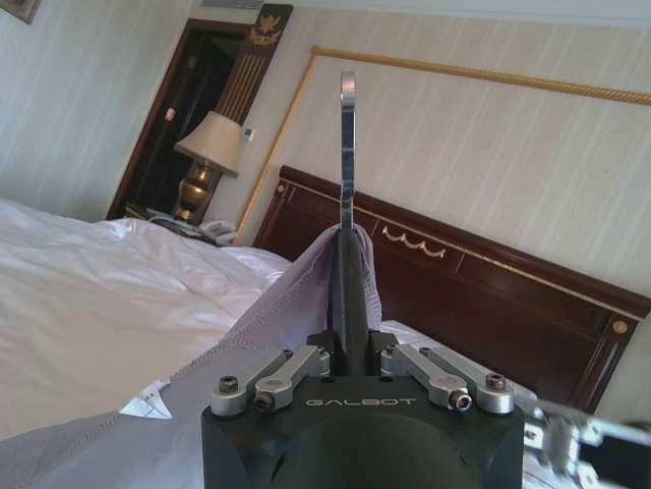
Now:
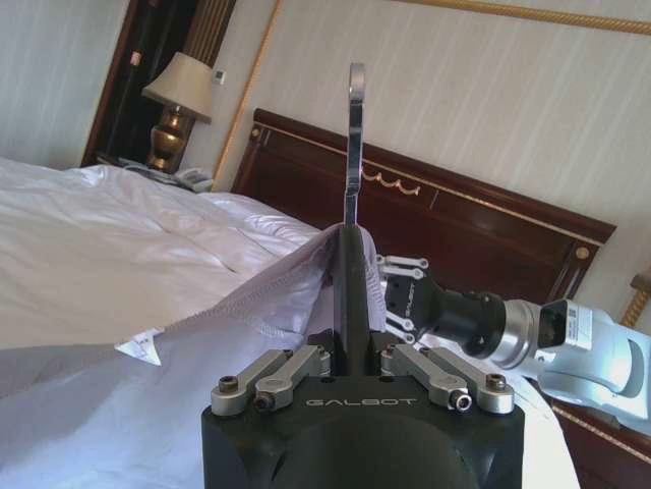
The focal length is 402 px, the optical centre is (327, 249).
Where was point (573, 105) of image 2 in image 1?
[602, 174]
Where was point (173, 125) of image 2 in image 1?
[201, 179]
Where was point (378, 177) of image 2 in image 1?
[403, 238]
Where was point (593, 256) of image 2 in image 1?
[632, 331]
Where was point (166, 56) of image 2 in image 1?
[199, 114]
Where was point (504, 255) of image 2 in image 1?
[534, 324]
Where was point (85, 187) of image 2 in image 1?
[114, 242]
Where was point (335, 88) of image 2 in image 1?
[360, 149]
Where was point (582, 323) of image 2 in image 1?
out of view
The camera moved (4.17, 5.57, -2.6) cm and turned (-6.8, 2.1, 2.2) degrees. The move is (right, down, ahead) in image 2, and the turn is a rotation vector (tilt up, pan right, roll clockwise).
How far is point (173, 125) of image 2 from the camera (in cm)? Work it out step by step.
Match in image 1: (201, 179)
Lens distortion: small
With the camera's turn undone = (201, 179) rotated by (6.8, -2.1, -2.2) degrees = (177, 133)
Shift in y = 133 - 125 = 8 px, too small to triangulate
Estimated depth ≈ 256.2 cm
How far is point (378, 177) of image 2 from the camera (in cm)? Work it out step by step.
Match in image 1: (403, 238)
Lens distortion: small
With the camera's turn undone = (403, 238) rotated by (6.8, -2.1, -2.2) degrees = (387, 187)
Shift in y = 187 - 177 = 10 px
Pixels from centre = 187 - 249 = -62 px
Depth = (focal length × move down - pixels from centre × move ahead) / shift = (402 × 5.57 - (-62) × (-2.6)) / 10 = (2239.14 - 161.2) / 10 = 2077.94 / 10 = 207.8 cm
